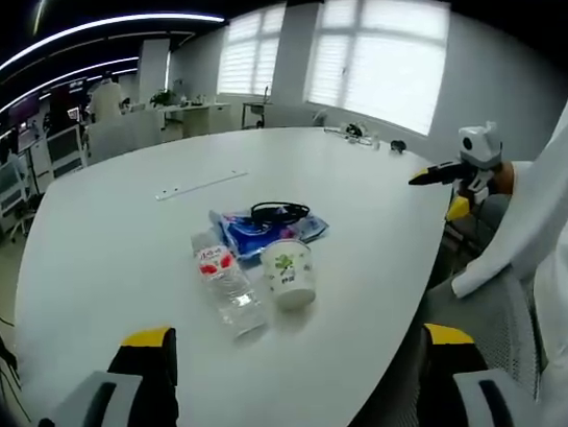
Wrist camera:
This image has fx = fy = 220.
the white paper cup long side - 9.7 cm.
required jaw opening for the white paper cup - 6.6 cm.
